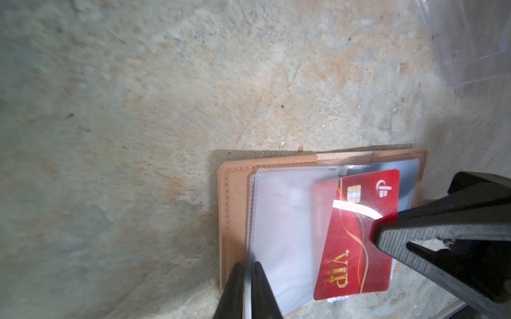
Across the image, toward the holder near x=235, y=198, which way does the red card near x=357, y=242 need to go? Left or right?
=> left
Does a forward translation of 1.6 inches carry the gripper's fingertips past the point level with the red card near x=357, y=242?
=> yes
